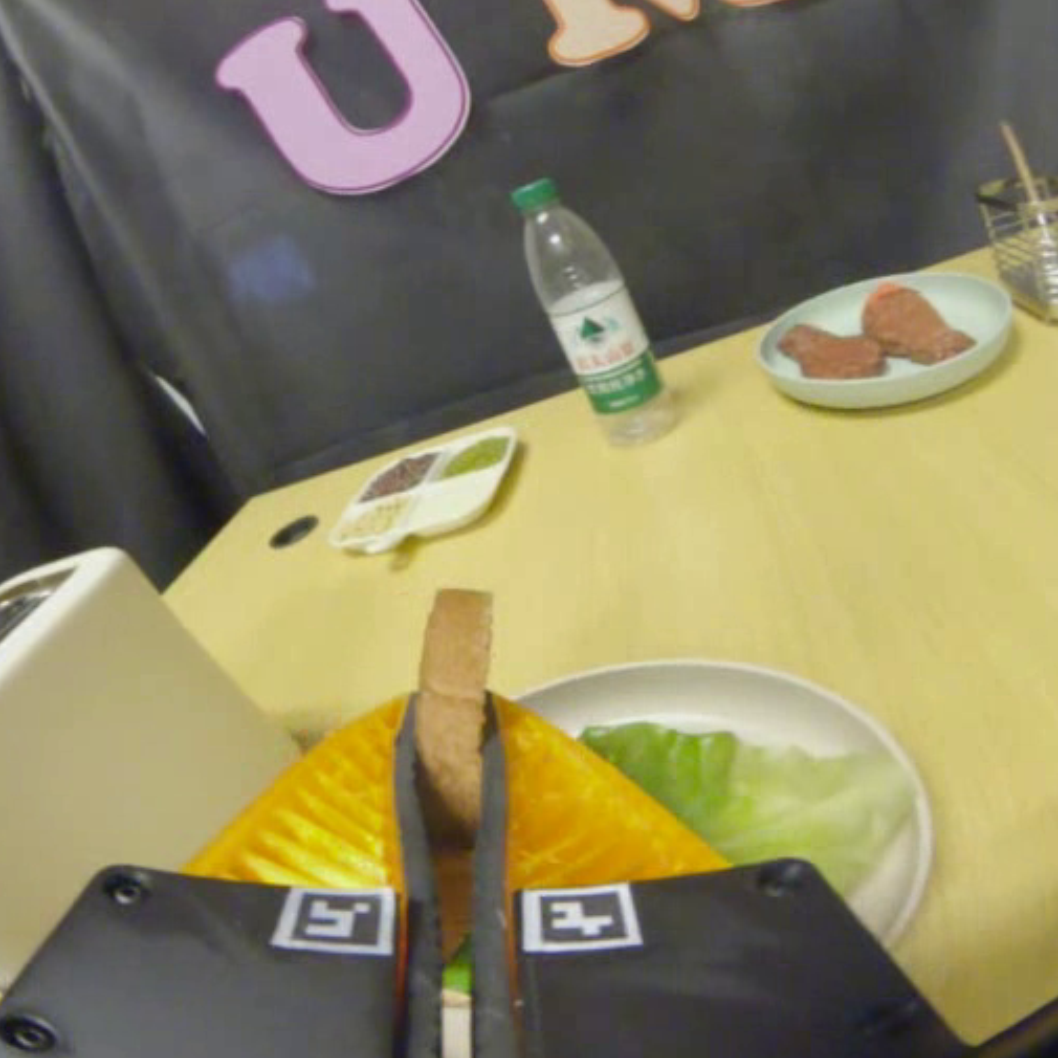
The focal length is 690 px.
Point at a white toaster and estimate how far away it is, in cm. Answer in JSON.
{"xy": [24, 746], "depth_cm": 17.6}
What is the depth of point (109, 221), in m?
0.92
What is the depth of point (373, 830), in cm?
8.7
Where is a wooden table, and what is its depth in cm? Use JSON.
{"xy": [987, 539], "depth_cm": 26.6}
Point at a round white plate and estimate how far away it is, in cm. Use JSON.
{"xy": [696, 686], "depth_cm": 24.5}
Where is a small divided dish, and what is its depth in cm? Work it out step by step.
Position in the image: (426, 489)
Edge pixels: (339, 525), (514, 463)
Size in the image = sqrt((514 - 339)^2 + (525 - 463)^2) = 186 px
Physical size: about 16.5 cm
Distance = focal length * physical size / size in the image = 690 * 16.5 / 186 = 61.2 cm
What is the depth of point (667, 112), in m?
0.70
